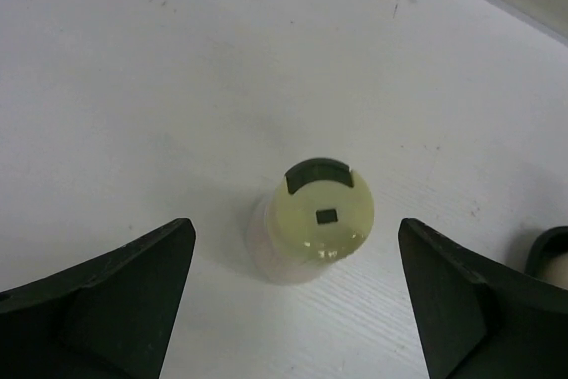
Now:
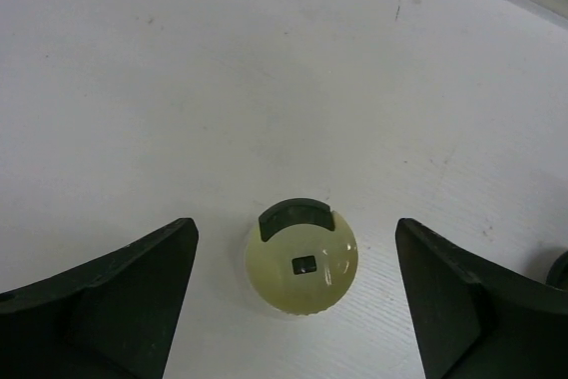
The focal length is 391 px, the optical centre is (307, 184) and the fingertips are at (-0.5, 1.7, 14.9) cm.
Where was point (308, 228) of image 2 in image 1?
[330, 184]
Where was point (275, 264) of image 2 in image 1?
[301, 215]
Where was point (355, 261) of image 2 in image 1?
[371, 216]
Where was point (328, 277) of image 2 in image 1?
[349, 227]
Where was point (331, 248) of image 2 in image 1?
[351, 203]
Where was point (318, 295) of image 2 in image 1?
[339, 244]
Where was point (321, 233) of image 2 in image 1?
[342, 189]
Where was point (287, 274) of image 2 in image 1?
[312, 224]
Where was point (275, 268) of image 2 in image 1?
[301, 218]
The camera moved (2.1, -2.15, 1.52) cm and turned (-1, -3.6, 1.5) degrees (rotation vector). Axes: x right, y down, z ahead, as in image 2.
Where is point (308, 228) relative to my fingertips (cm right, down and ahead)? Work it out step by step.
In image 1: (330, 184)
Lens distortion: small
Corrected for the turn = (330, 184) rotated by (1, 3.6, -1.5) degrees = (355, 176)
Shift in y = 176 - 228 = -52 px
Pixels from centre = 176 - 184 = -8 px
Depth = (focal length * move down - pixels from centre * move ahead) / shift = (391 * (-2.15) - (-8) * 1.52) / (-52) = (-840.65 - (-12.16)) / (-52) = -828.49 / (-52) = 15.9 cm
Right of the camera = (x - centre x) * depth / focal length = (308 - 307) * 15.9 / 391 = 0.0 cm
Down from the camera = (y - centre y) * depth / focal length = (228 - 184) * 15.9 / 391 = 1.8 cm
From the fingertips = (right, down, depth) - fingertips = (0.0, 1.8, 15.9) - (-0.5, 1.7, 14.9) = (0.5, 0.1, 1.0) cm
Between the fingers? maybe
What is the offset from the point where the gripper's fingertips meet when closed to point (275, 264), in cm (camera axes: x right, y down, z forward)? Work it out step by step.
In image 1: (301, 215)
Lens distortion: small
Corrected for the turn = (301, 215) rotated by (1, 3.6, -1.5) degrees = (326, 208)
Shift in y = 208 - 264 = -56 px
Pixels from centre = 208 - 184 = 24 px
Depth = (focal length * move down - pixels from centre * move ahead) / shift = (391 * (-2.15) - 24 * 1.52) / (-56) = (-840.65 - 36.48) / (-56) = -877.13 / (-56) = 15.7 cm
Right of the camera = (x - centre x) * depth / focal length = (275 - 307) * 15.7 / 391 = -1.3 cm
Down from the camera = (y - centre y) * depth / focal length = (264 - 184) * 15.7 / 391 = 3.2 cm
From the fingertips = (right, down, depth) - fingertips = (-1.3, 3.2, 15.7) - (-0.5, 1.7, 14.9) = (-0.8, 1.5, 0.8) cm
Between the fingers? maybe
